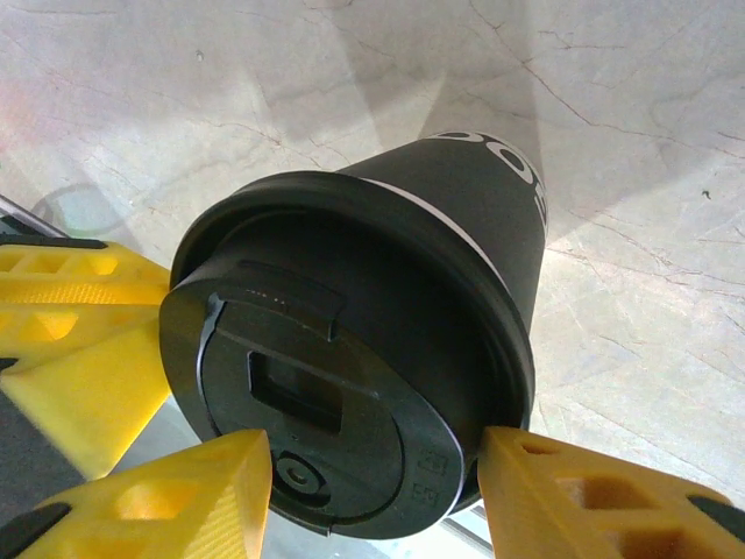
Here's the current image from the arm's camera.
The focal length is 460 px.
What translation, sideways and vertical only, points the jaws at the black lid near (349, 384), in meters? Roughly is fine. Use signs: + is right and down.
(0.00, -0.02)
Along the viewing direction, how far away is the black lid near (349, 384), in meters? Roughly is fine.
0.08
